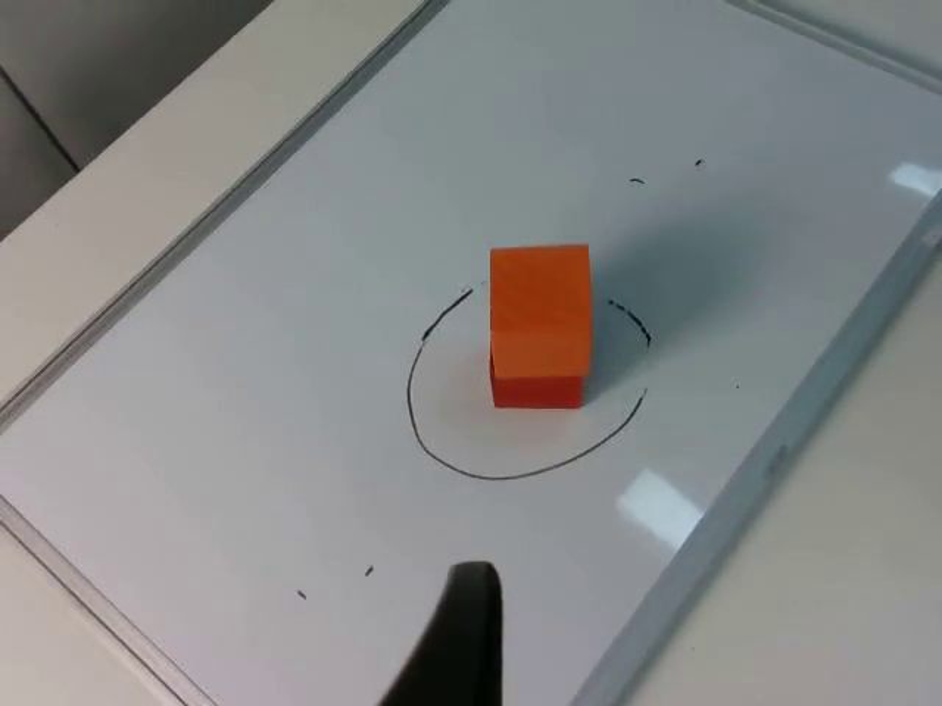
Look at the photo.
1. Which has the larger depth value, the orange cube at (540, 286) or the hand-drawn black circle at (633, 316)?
The hand-drawn black circle
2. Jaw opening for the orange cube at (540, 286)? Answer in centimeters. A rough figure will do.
5 cm
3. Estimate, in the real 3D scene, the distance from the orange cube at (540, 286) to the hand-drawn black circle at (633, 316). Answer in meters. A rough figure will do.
0.11 m
